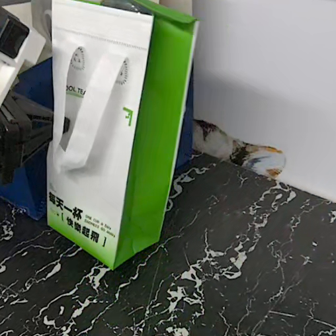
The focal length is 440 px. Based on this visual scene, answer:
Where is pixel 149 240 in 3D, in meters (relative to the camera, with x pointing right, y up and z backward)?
(-0.027, -0.089, -0.563)

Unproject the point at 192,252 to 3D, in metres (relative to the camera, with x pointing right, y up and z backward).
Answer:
(0.029, -0.106, -0.577)

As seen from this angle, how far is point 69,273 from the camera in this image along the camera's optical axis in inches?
21.46

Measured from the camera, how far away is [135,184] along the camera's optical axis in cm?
49.4

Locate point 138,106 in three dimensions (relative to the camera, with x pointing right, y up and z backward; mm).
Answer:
(-31, 53, -436)

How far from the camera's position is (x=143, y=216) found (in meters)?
0.53

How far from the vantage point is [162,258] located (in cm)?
56.7

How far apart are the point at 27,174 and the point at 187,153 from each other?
267 millimetres

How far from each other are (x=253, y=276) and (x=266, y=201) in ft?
0.47

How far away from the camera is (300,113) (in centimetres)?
68.0

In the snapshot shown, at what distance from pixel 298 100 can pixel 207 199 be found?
0.19 metres

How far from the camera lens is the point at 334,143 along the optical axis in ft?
2.19

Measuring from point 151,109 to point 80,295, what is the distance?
0.734 feet

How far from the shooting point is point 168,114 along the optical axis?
0.48 m

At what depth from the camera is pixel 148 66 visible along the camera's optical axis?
17.20 inches

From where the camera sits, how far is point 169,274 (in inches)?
21.47
